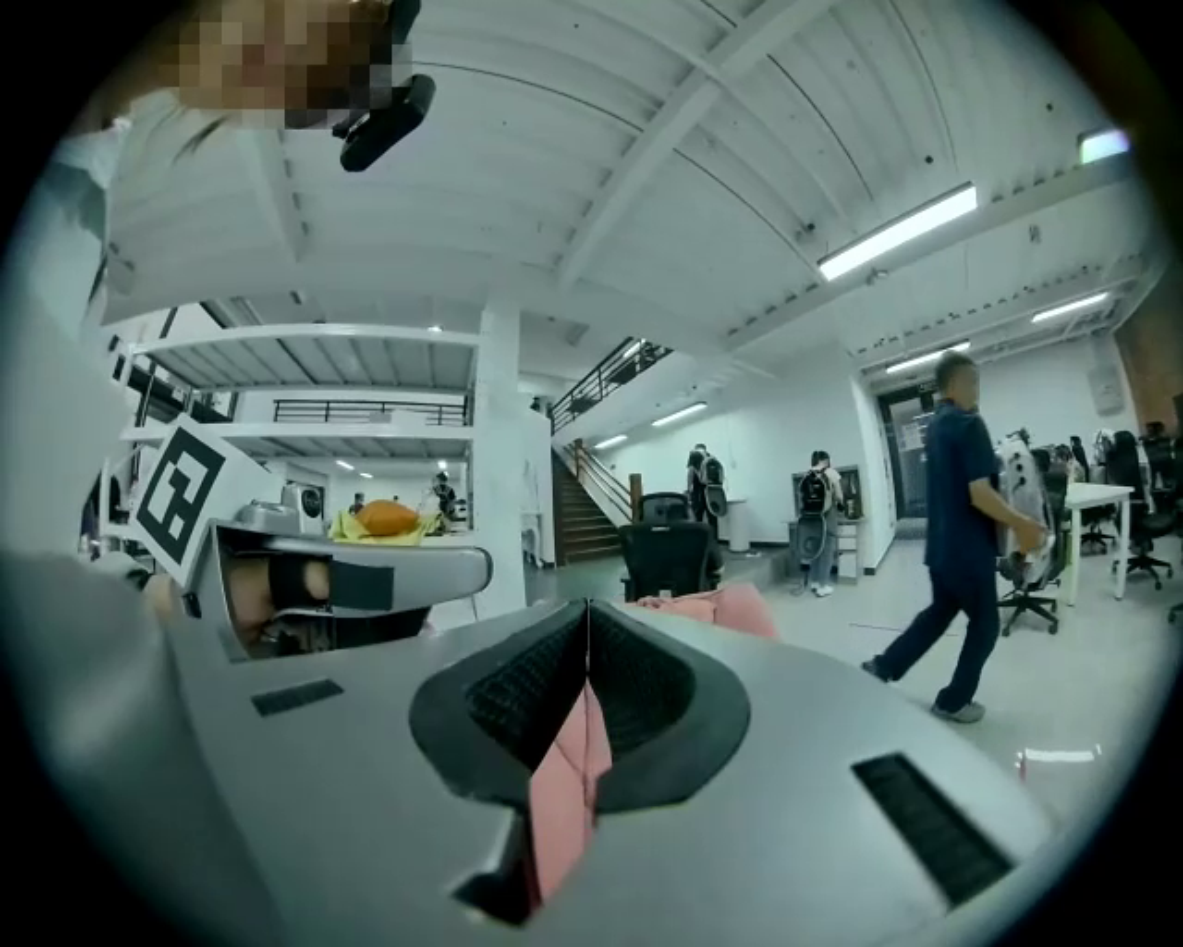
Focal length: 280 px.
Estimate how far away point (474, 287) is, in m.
1.785
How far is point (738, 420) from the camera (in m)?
3.947
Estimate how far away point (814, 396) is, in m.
2.971
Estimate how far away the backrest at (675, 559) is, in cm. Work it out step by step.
Actual span ~ 46.3 cm
Opposite edges: (625, 559), (707, 559)
Span in the image = 707 - 625 = 82 px
Depth = focal length * actual span / span in the image = 280 * 46.3 / 82 = 158.1 cm
